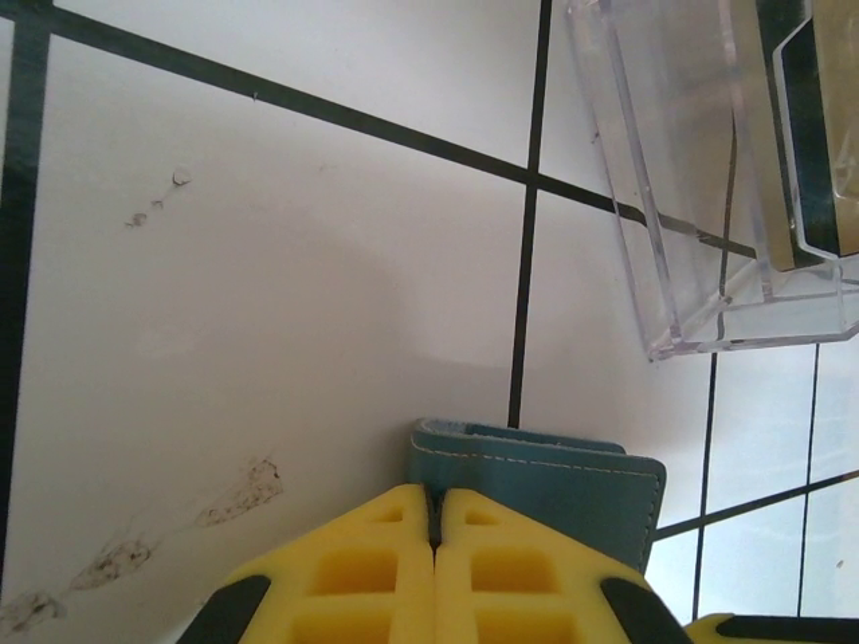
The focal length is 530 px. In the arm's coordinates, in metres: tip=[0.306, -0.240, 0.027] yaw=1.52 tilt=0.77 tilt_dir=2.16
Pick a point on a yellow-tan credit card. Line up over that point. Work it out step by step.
Yellow-tan credit card: pixel (843, 188)
Going straight down, the gripper lands at: (378, 490)
Error right in the picture ≈ 0.130 m
Error up in the picture ≈ 0.072 m
Picture right, in the arm's axes = (cos(yaw), sin(yaw)) = (cos(1.52), sin(1.52)) = (0.051, 0.999)
Picture up, in the arm's axes = (-sin(yaw), cos(yaw)) = (-0.999, 0.051)
Move = error right * picture right + error up * picture up = 0.130 * (0.051, 0.999) + 0.072 * (-0.999, 0.051) = (-0.065, 0.134) m
New position = tip + move = (0.306, -0.240) + (-0.065, 0.134) = (0.241, -0.106) m
Length of the move = sqrt((-0.065)^2 + 0.134^2) = 0.149 m
Lined up before the move (within 0.02 m)? 0.149 >= 0.02, so no
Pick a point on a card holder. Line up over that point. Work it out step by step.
Card holder: pixel (563, 476)
Going straight down, the gripper lands at: (378, 490)
Error right in the picture ≈ 0.028 m
Error up in the picture ≈ 0.003 m
Picture right, in the arm's axes = (cos(yaw), sin(yaw)) = (cos(1.52), sin(1.52)) = (0.051, 0.999)
Picture up, in the arm's axes = (-sin(yaw), cos(yaw)) = (-0.999, 0.051)
Move = error right * picture right + error up * picture up = 0.028 * (0.051, 0.999) + 0.003 * (-0.999, 0.051) = (-0.002, 0.028) m
New position = tip + move = (0.306, -0.240) + (-0.002, 0.028) = (0.304, -0.212) m
Length of the move = sqrt((-0.002)^2 + 0.028^2) = 0.028 m
Lined up before the move (within 0.02 m)? 0.028 >= 0.02, so no
